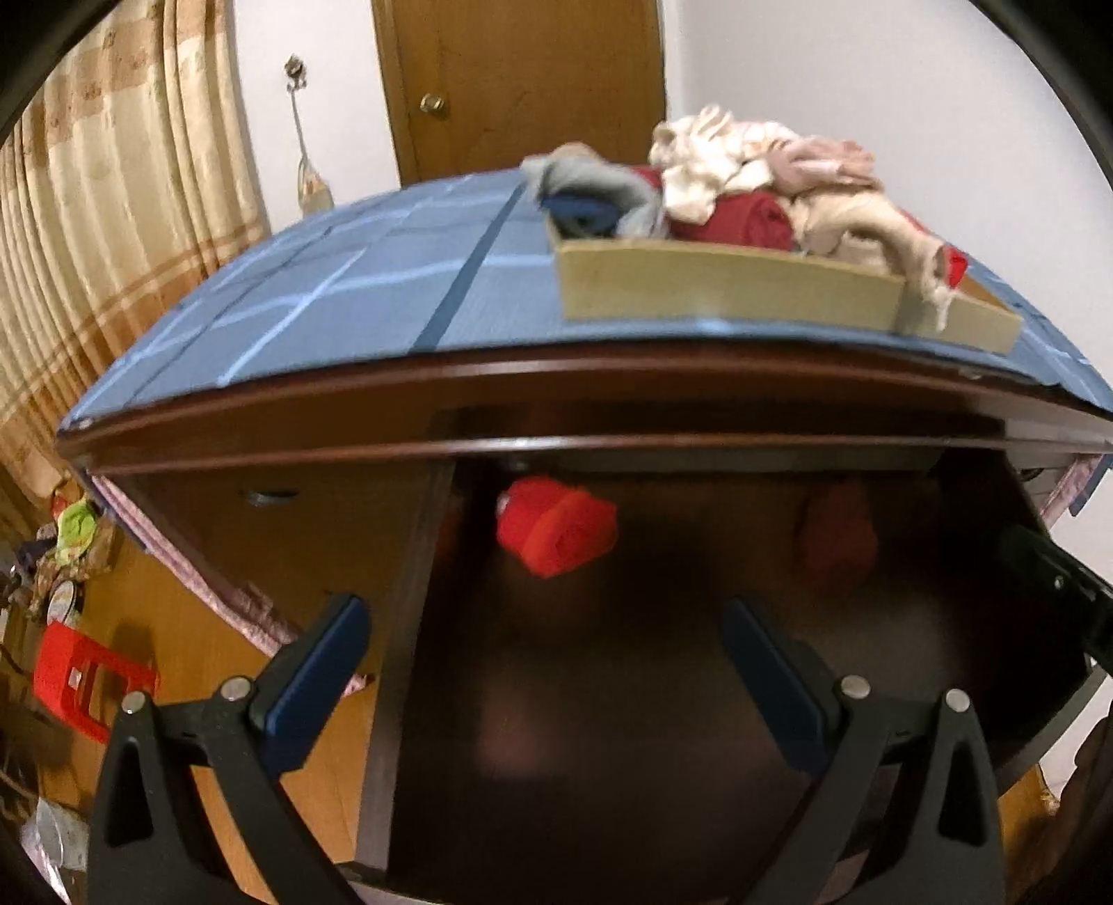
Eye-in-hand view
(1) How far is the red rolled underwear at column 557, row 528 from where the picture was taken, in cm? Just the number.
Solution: 23.6
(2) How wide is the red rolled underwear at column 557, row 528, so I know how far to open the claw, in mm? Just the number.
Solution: 71
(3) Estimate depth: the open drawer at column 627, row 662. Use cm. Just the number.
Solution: 20.7
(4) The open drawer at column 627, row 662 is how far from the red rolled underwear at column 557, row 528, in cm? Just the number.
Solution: 8.3
